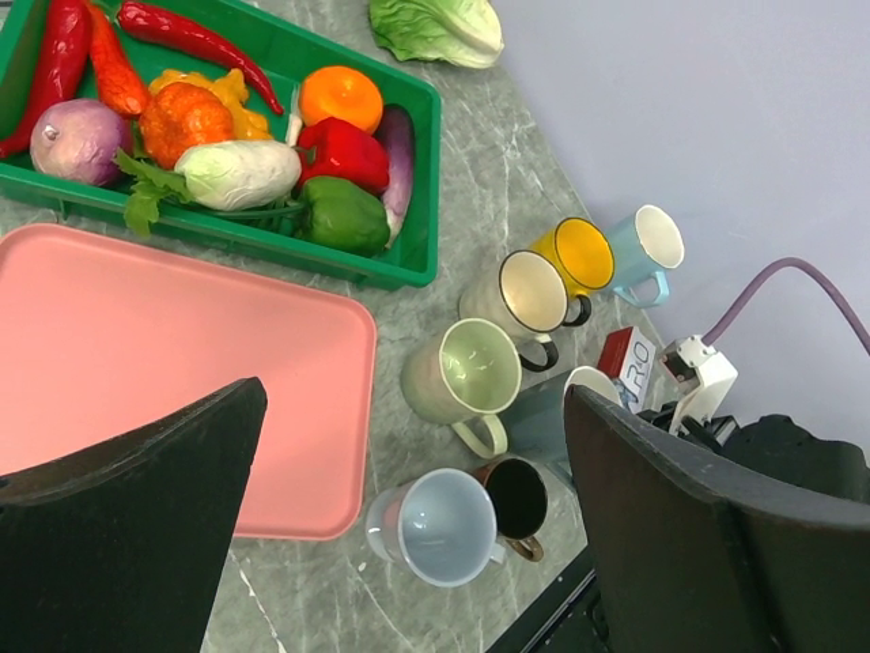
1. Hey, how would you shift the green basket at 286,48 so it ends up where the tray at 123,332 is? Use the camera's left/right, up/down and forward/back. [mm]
98 millimetres to the left, 288 millimetres down, 116 millimetres back
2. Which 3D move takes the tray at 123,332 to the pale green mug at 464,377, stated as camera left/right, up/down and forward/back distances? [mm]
280 millimetres to the right, 47 millimetres down, 136 millimetres forward
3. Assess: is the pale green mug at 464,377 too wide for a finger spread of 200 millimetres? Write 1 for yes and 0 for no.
0
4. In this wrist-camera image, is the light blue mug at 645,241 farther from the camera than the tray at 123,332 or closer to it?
farther
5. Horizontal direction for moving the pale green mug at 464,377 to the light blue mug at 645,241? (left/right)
right
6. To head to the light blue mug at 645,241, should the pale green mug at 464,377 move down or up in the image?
up
